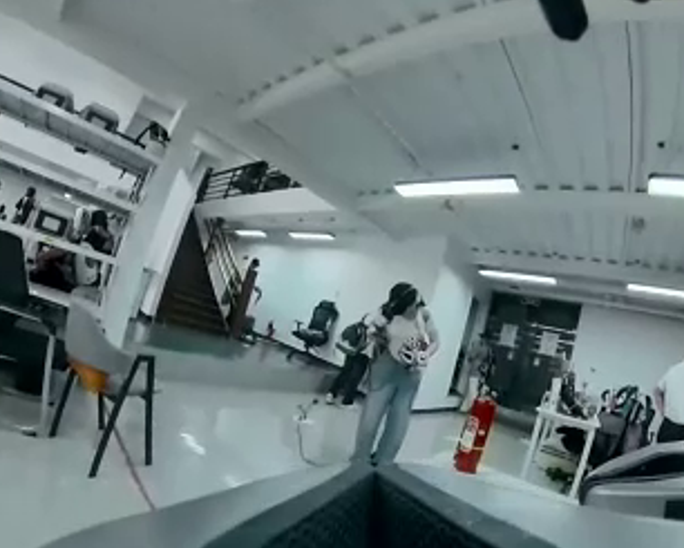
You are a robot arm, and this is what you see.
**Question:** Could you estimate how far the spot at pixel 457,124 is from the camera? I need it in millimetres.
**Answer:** Somewhere near 2620 millimetres.

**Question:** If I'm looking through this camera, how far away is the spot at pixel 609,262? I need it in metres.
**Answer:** The spot at pixel 609,262 sits about 3.978 metres away.

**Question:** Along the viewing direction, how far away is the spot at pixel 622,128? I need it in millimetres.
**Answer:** It's about 1886 millimetres away.

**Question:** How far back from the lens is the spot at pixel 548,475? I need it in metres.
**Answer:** Somewhere near 3.057 metres.

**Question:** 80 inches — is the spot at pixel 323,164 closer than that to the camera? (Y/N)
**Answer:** N

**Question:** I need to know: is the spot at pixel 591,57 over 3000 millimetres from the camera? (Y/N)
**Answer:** N

